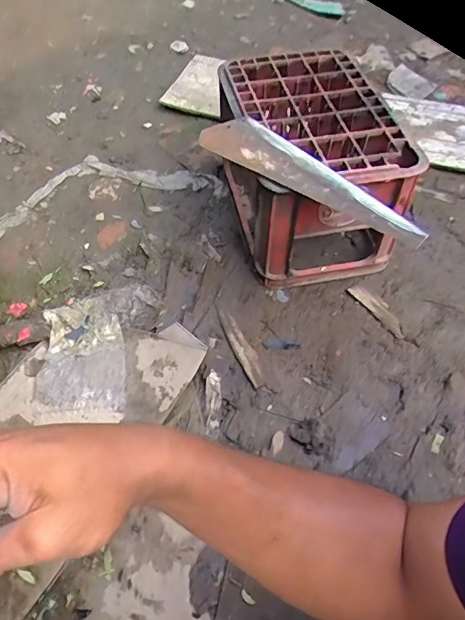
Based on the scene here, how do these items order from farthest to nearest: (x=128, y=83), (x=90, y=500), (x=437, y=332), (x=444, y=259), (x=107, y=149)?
(x=128, y=83)
(x=107, y=149)
(x=444, y=259)
(x=437, y=332)
(x=90, y=500)

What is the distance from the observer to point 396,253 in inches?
35.61

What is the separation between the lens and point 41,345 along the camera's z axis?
816 millimetres

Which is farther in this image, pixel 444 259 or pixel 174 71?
pixel 174 71

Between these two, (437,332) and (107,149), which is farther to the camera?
(107,149)

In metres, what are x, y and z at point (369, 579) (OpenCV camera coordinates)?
(0.097, 0.191, 0.328)

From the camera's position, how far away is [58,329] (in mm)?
829

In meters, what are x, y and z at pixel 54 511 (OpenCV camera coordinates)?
(-0.095, 0.107, 0.247)

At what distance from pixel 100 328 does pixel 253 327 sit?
0.28 metres

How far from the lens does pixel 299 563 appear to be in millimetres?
324

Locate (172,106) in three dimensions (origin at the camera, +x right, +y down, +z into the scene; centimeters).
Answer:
(-15.9, -54.1, 123.0)

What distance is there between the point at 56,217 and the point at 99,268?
0.18 meters

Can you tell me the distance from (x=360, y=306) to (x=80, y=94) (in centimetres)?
96.4

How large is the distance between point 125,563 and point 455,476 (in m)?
0.49

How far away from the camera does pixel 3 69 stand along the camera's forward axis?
1.29 m

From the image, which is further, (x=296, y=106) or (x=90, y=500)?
(x=296, y=106)

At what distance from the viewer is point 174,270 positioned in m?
0.93

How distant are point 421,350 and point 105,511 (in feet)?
2.22

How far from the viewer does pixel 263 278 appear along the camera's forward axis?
0.88 m

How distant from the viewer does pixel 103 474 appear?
0.27m

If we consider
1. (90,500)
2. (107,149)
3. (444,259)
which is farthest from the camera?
(107,149)

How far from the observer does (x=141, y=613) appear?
593mm

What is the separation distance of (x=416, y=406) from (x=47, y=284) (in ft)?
2.32
